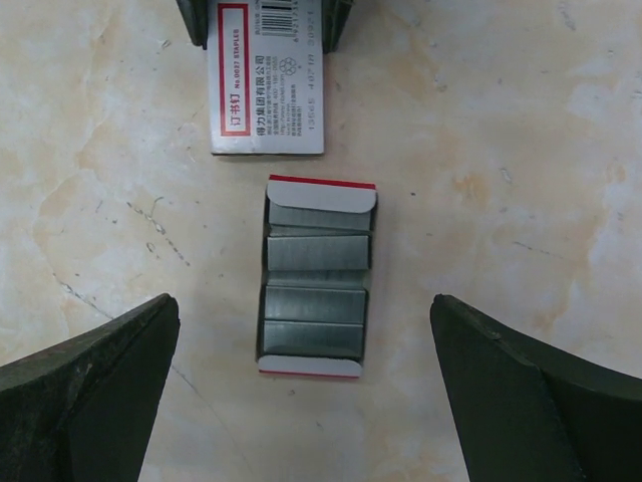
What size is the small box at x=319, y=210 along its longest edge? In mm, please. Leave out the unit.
71
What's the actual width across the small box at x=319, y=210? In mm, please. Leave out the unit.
39
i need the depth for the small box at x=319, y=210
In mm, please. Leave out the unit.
153
